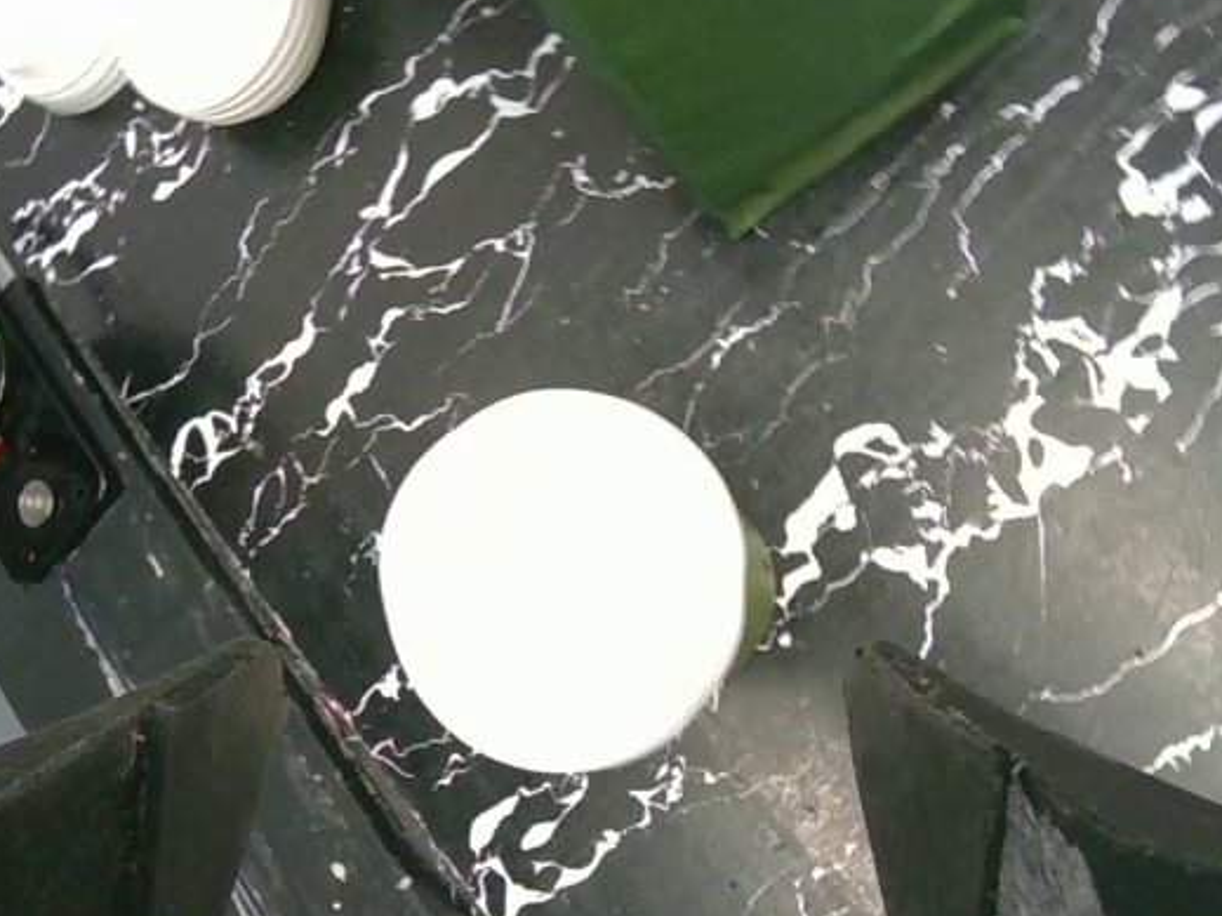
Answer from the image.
[request] How far should the jaws open to grab the white lid at column 561, row 540, in centimetres?
[reply] I'd say 8.5 cm.
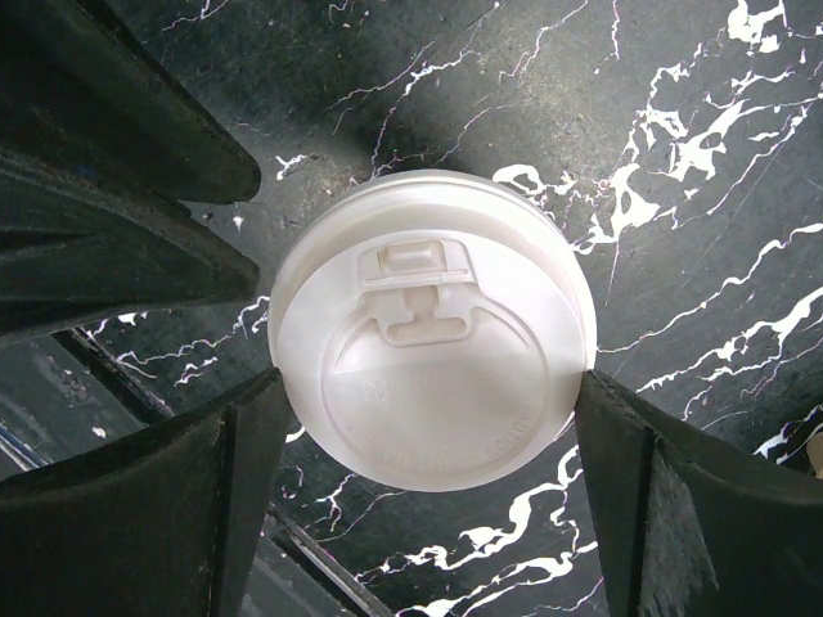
[request] How far should the jaws open to grab the white plastic lid, in centimetres?
[reply] I'd say 8.0 cm.
